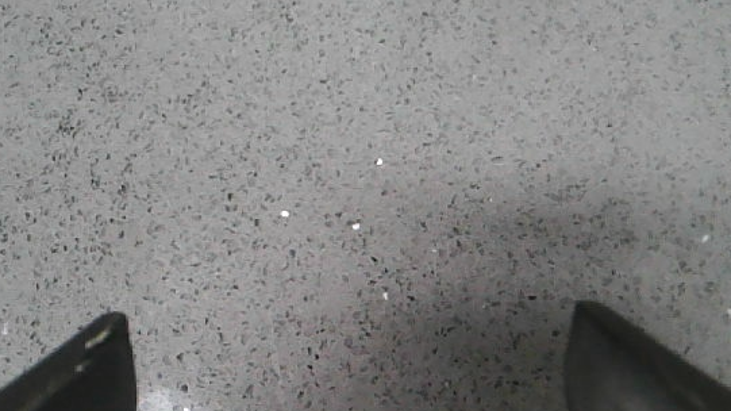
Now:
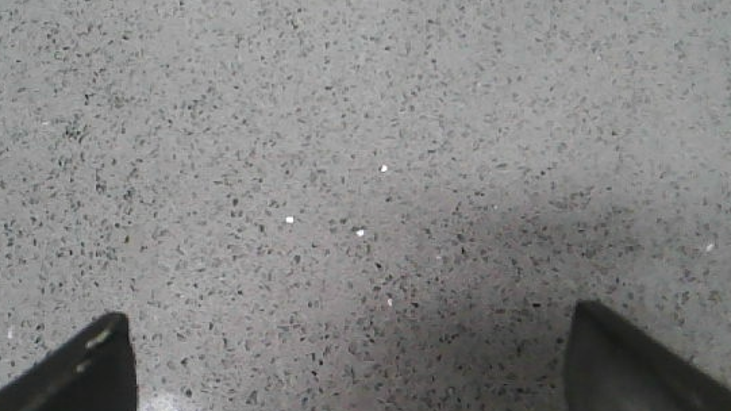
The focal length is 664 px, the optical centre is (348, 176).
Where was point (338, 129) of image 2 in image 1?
[333, 122]
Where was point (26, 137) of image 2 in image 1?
[19, 132]
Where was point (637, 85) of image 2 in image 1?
[632, 77]
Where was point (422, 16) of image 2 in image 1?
[417, 9]
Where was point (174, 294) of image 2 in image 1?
[170, 288]
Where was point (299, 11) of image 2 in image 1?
[293, 4]
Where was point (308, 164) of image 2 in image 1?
[303, 158]
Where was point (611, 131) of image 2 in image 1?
[607, 123]
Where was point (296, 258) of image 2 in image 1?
[291, 253]
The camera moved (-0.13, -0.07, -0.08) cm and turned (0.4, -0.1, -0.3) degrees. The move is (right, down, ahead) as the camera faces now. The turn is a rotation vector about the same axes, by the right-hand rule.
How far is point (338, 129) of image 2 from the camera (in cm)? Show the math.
In image 1: (333, 122)
Lens distortion: small
Without the rotation = (333, 122) rotated by (-0.4, 0.1, 0.3) degrees = (334, 127)
Shift in x = 334 − 338 = -4 px, too small to triangulate
Depth by eye ≈ 27.0 cm
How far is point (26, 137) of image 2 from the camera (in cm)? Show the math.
In image 1: (19, 132)
Lens distortion: small
Without the rotation = (19, 132) rotated by (-0.4, 0.1, 0.3) degrees = (21, 135)
Shift in x = 21 − 26 = -5 px, too small to triangulate
Depth by eye ≈ 27.0 cm
